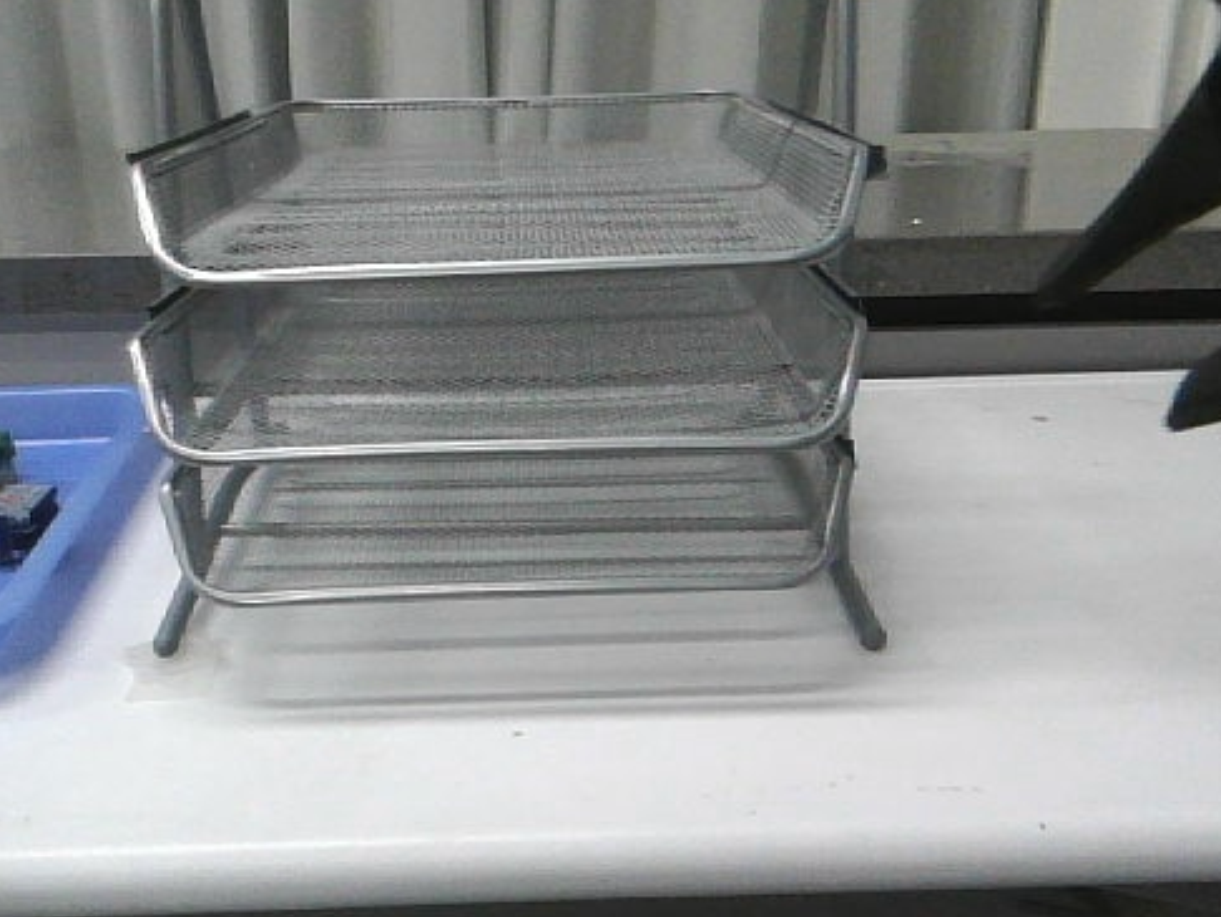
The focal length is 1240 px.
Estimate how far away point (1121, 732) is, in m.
0.439
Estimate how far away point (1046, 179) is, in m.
1.380
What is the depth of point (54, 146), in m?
1.399
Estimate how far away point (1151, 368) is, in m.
0.836
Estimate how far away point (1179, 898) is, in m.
0.586
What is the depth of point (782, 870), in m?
0.390
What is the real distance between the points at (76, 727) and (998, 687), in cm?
34.9
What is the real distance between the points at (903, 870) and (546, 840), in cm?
11.3
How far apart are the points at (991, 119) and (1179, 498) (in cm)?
89.1
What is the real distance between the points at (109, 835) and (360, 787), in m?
0.081
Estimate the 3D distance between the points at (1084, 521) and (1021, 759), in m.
0.232
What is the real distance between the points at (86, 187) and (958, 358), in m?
1.071
